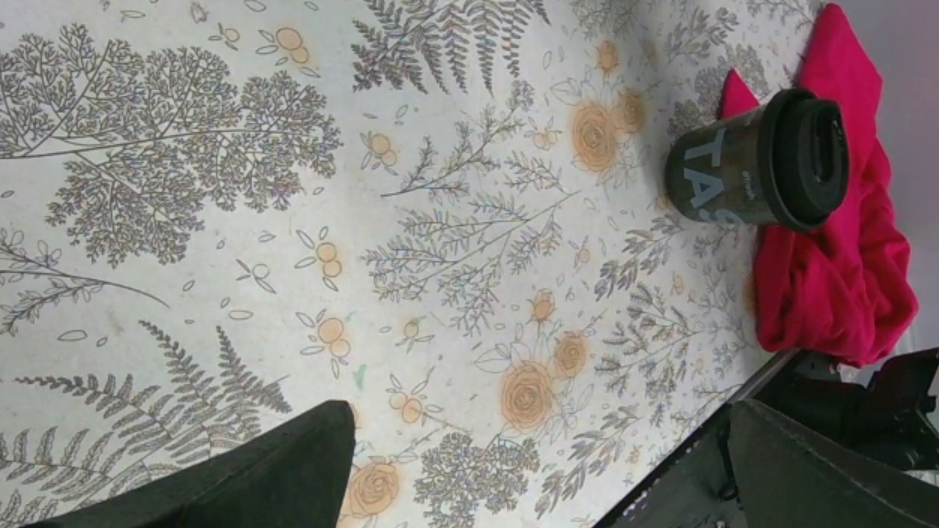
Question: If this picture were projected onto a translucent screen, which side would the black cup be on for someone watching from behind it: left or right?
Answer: left

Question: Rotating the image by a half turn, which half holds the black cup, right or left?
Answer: left

